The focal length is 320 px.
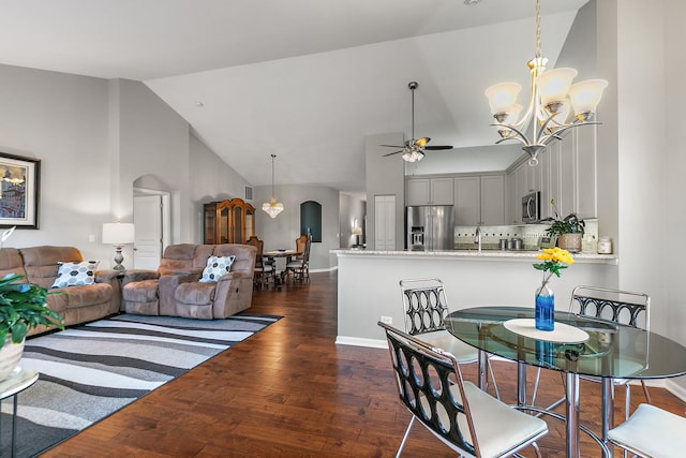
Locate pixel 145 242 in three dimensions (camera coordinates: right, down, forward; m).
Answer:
(-3.99, 0.28, 6.36)

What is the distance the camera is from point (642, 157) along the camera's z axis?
2.46 m

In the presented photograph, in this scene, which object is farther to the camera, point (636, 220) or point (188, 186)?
point (188, 186)

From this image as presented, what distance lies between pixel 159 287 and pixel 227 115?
12.1 feet

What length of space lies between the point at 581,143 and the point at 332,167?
5.52 m

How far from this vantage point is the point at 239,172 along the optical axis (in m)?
8.61

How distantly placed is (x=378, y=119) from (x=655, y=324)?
15.5ft

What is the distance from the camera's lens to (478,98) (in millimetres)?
4895

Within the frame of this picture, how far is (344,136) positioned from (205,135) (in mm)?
3141

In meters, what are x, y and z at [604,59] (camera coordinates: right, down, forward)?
(2.23, -1.45, 2.70)

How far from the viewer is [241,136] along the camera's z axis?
7.01 m

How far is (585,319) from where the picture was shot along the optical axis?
1.86m

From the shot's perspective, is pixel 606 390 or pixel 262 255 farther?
pixel 262 255

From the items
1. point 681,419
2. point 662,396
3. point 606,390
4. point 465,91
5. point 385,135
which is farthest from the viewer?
point 385,135

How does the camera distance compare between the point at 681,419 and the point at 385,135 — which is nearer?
the point at 681,419

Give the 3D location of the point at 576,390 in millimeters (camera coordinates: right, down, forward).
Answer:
(981, 681, 1326)

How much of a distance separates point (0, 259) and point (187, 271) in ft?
6.49

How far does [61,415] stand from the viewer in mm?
2037

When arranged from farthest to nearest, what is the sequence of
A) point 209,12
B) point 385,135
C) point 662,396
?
point 385,135
point 209,12
point 662,396

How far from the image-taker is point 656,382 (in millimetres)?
2477

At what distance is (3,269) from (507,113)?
5.35 metres

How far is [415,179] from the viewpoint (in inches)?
261

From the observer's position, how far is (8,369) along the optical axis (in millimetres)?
1527
